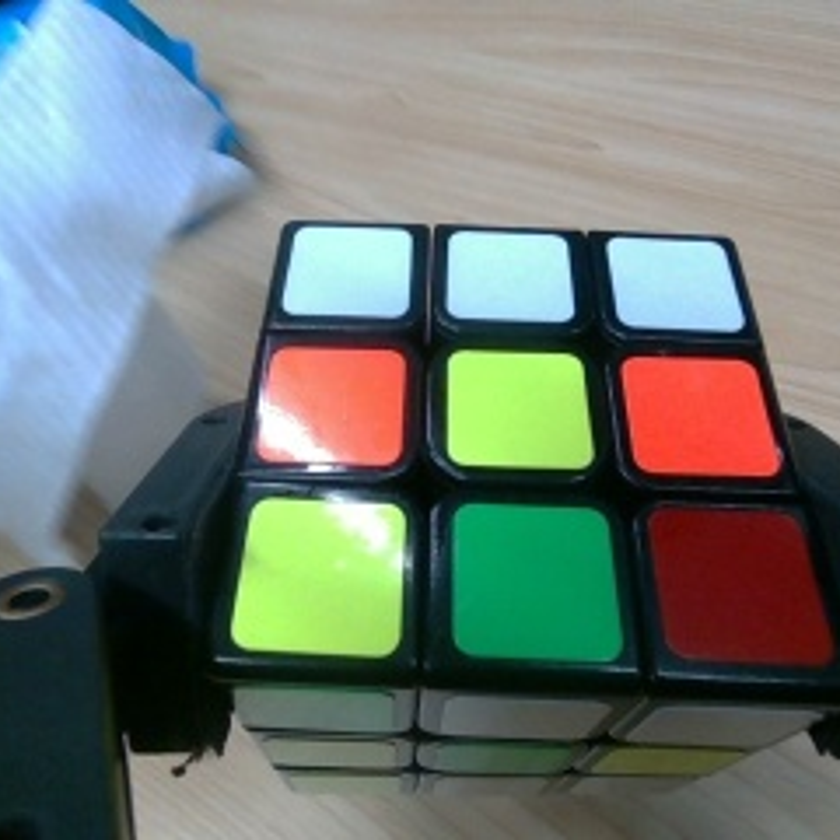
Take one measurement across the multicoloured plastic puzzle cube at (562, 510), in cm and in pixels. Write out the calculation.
Real size ≈ 4.8 cm
Endpoints: (234, 505), (805, 515)
Apparent size = √((805 − 234)² + (515 − 505)²) = 571 px
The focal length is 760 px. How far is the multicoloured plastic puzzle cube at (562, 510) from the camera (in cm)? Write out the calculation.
Depth = focal length × real size / apparent size = 760 × 4.8 / 571 = 6.4 cm
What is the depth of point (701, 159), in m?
0.266
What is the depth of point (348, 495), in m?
0.065
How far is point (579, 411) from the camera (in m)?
0.069
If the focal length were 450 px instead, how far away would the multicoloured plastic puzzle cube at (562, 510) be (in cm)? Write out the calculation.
Depth = focal length × real size / apparent size = 450 × 4.8 / 571 = 3.8 cm
